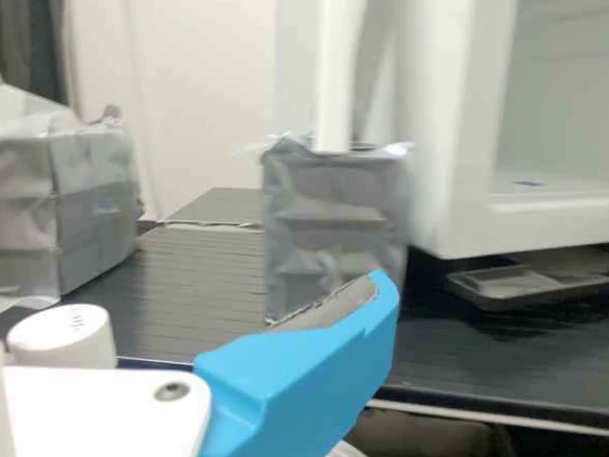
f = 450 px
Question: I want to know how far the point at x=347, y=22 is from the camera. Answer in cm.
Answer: approx. 26.9cm

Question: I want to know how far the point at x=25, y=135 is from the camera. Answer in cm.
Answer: approx. 31.4cm

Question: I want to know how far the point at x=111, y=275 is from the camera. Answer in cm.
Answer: approx. 38.6cm

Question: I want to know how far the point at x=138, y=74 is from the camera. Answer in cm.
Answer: approx. 127.0cm

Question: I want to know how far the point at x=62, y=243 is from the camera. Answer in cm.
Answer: approx. 33.6cm

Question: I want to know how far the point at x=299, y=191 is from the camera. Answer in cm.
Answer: approx. 28.5cm

